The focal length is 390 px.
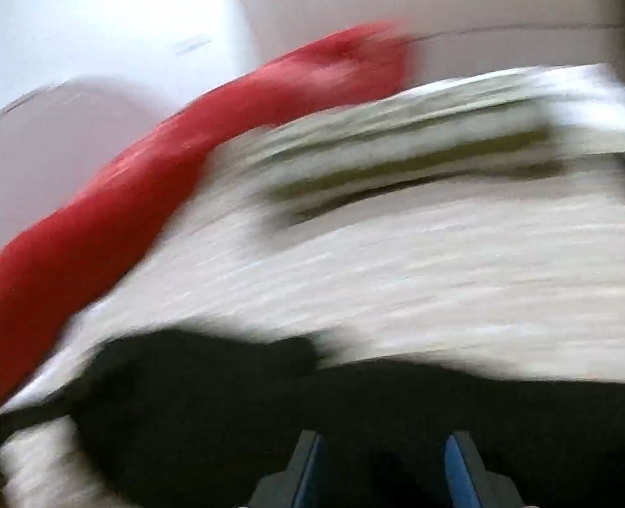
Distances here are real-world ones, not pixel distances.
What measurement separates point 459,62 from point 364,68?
0.966 metres

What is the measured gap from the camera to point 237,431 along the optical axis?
18.3 cm

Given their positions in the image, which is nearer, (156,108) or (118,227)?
(118,227)

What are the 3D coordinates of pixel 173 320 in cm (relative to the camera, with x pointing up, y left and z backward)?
(-6.4, 14.9, -39.2)

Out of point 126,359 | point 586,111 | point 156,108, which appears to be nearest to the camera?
point 126,359

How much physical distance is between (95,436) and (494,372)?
0.279 meters

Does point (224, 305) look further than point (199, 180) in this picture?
No

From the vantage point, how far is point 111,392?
26.2cm

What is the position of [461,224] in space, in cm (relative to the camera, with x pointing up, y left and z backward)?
(3.1, -13.4, -33.8)

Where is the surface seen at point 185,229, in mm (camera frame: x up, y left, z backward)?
(49, 217, -642)

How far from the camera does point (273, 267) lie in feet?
1.318

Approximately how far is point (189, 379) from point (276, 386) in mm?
70

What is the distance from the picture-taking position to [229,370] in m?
0.229

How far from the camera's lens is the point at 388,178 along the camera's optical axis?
44.2cm

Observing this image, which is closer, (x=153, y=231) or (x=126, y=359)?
(x=126, y=359)

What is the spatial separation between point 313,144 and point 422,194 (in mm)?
138

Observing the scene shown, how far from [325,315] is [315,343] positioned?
0.050m

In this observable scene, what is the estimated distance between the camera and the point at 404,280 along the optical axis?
293 mm

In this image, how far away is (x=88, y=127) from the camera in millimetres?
1482

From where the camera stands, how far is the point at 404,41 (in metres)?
1.234

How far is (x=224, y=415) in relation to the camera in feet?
0.637

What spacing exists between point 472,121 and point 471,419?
0.333 m

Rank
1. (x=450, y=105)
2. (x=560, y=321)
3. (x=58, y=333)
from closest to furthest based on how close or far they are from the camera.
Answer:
(x=560, y=321), (x=450, y=105), (x=58, y=333)
